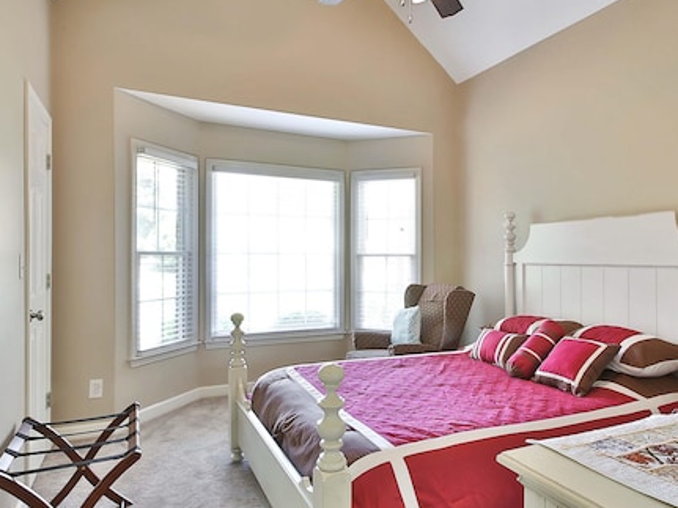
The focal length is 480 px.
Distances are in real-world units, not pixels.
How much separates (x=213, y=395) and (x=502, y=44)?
388 centimetres

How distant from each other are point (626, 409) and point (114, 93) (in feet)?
12.1

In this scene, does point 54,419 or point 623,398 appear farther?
point 54,419

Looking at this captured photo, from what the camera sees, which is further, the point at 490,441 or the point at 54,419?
the point at 54,419

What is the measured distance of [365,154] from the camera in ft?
15.6

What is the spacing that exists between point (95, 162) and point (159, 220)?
2.12 feet

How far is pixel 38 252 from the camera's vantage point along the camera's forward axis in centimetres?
294

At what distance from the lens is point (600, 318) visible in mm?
3021

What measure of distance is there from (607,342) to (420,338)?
5.36 ft

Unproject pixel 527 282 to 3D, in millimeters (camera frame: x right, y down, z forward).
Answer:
(1471, 222, 3624)

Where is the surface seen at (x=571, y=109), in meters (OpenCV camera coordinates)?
(1.68, -1.04, 3.38)

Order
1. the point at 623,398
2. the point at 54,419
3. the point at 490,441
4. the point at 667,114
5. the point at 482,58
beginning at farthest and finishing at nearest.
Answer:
the point at 482,58, the point at 54,419, the point at 667,114, the point at 623,398, the point at 490,441

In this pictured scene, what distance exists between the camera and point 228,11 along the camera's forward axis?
380cm

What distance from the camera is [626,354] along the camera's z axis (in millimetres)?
2429

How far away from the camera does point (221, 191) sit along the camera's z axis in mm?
4357

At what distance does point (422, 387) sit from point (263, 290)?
2.36 m

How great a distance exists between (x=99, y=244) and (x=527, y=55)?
3.53 metres

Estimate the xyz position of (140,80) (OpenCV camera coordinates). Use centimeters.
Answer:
(-140, -123, 356)

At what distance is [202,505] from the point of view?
2.47 metres

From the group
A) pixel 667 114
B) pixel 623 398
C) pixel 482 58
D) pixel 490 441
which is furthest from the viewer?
pixel 482 58

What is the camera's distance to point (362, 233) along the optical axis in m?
4.76

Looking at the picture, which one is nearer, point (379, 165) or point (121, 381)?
point (121, 381)

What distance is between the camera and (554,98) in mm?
3530
